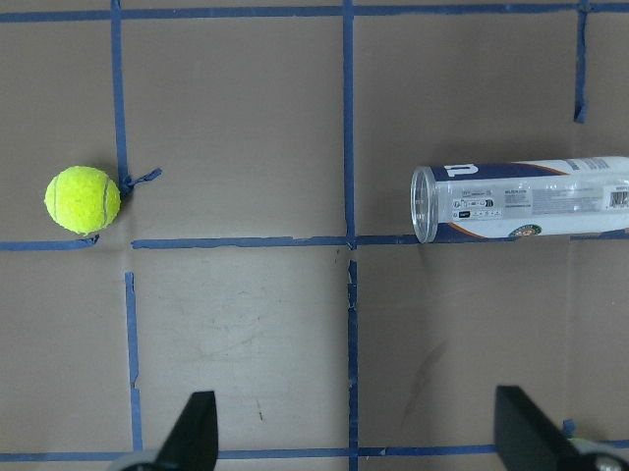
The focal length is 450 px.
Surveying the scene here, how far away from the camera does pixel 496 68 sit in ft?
1.558

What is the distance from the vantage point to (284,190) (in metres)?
0.485

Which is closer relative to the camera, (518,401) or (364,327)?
(518,401)

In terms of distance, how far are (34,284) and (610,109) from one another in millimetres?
644

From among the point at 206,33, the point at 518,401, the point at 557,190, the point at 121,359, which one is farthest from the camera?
the point at 121,359

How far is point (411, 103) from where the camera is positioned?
0.478 metres

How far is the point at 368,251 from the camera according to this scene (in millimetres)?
491

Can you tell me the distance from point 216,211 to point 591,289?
416 millimetres

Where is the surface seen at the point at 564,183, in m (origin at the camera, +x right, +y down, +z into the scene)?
(0.224, -0.046, 0.415)

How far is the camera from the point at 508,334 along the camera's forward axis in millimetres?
500

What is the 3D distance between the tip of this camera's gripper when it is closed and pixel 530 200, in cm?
32.7

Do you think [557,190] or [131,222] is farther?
[131,222]

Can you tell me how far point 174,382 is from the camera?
1.648ft

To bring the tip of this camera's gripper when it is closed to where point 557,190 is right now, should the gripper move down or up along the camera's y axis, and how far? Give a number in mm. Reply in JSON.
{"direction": "up", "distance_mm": 99}

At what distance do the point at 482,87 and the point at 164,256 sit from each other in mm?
382

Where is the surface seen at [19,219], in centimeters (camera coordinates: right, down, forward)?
(-32.0, -1.6, 48.4)

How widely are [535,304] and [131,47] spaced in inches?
20.07

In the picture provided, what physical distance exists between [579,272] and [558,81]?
0.673 ft

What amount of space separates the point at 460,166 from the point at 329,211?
0.464ft

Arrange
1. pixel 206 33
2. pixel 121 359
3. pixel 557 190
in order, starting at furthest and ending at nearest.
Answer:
pixel 121 359 > pixel 206 33 > pixel 557 190

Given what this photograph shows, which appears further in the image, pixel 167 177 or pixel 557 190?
pixel 167 177

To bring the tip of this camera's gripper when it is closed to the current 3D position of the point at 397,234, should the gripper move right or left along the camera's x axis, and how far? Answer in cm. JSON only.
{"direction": "right", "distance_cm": 7.3}

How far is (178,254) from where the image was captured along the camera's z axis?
490 mm

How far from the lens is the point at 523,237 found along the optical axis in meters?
0.492

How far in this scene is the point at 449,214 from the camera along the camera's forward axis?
1.366 ft

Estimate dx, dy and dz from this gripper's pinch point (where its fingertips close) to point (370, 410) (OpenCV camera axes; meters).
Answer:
(0.045, 0.138, 0.346)

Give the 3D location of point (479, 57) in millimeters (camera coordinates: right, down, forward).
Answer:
(167, -185, 474)
